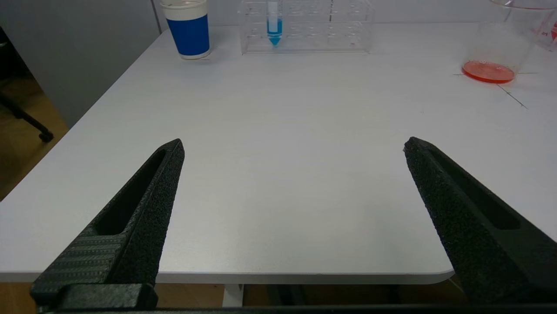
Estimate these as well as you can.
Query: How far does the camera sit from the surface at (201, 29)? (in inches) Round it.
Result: 19 in.
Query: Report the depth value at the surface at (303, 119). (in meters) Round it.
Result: 0.36 m.
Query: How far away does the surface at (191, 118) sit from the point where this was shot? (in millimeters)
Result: 368 mm.
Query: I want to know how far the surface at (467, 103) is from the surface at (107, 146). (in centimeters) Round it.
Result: 46 cm.
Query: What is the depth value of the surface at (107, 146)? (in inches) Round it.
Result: 13 in.
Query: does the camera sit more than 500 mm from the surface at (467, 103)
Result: Nope.
